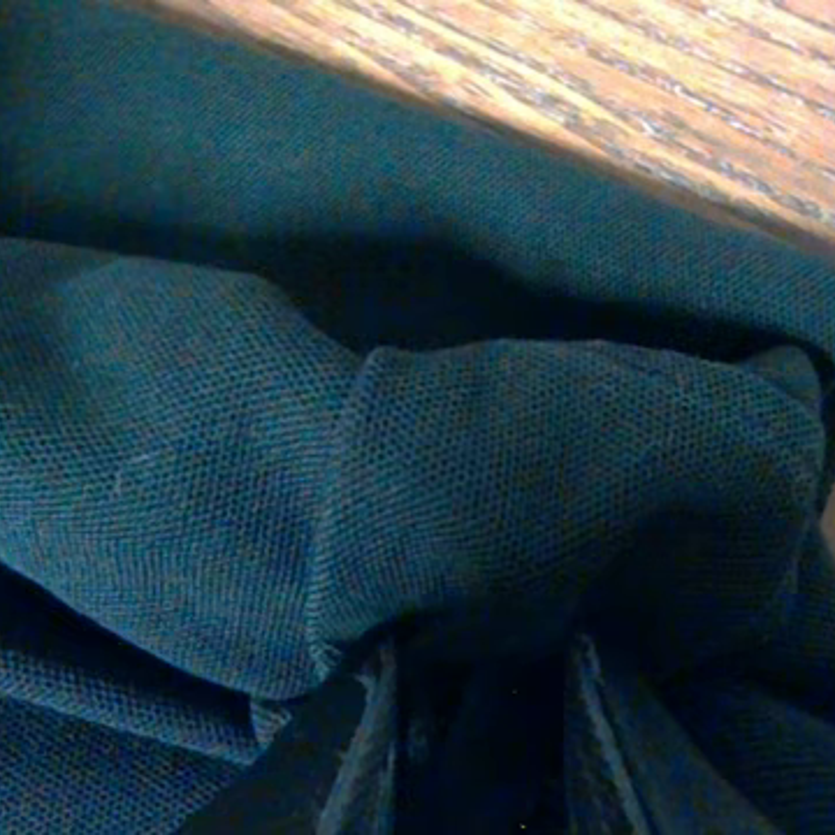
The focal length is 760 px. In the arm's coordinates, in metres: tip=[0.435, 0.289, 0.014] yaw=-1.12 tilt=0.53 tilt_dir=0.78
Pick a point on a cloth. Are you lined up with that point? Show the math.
Cloth: at (295, 427)
Going straight down, the gripper lands at: (480, 690)
Gap right in the image ≈ -0.018 m
Gap up in the image ≈ 0.032 m
Image right, in the arm's axes = (cos(yaw), sin(yaw)) = (cos(-1.12), sin(-1.12)) = (0.436, -0.900)
Image up, in the arm's axes = (-sin(yaw), cos(yaw)) = (0.900, 0.436)
Move = gap right × image right + gap up × image up = -0.018 × (0.436, -0.900) + 0.032 × (0.900, 0.436) = (0.021, 0.030) m
Goal = tip + move = (0.435, 0.289) + (0.021, 0.030) = (0.456, 0.319) m
Length of the move = √(0.021² + 0.030²) = 0.037 m
Lined up (within 0.02 m)? 0.037 ≥ 0.02, so no
